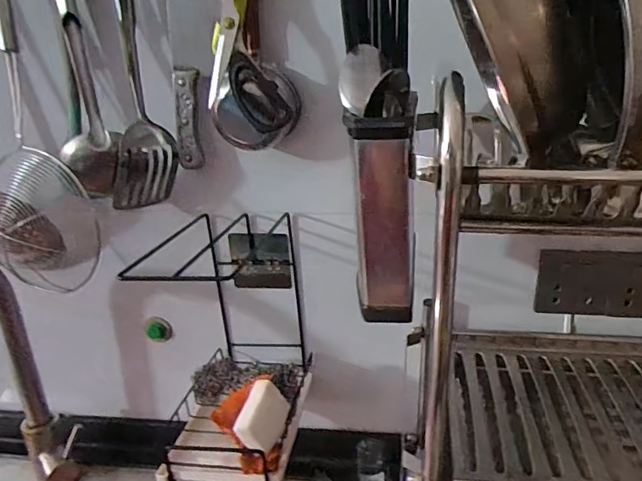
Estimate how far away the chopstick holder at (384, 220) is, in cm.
36.2
